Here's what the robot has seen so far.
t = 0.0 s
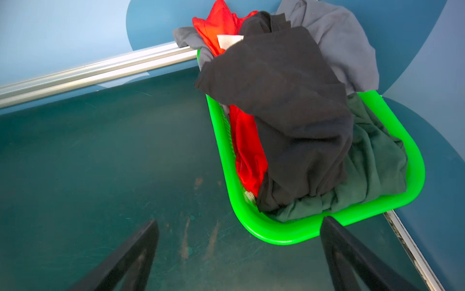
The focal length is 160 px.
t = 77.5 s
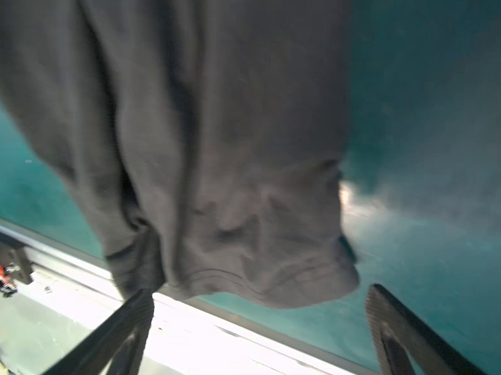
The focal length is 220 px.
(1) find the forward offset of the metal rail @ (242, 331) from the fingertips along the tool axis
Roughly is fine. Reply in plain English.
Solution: Close to 6 cm.
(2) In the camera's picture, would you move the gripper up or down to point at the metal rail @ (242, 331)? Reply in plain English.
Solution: The answer is down.
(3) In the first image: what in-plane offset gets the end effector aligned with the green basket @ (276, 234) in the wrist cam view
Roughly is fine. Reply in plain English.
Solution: Translate 5 cm to the right and 10 cm down.
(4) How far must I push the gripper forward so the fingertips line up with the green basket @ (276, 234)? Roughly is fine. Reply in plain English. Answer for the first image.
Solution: 6 cm along the approach axis.
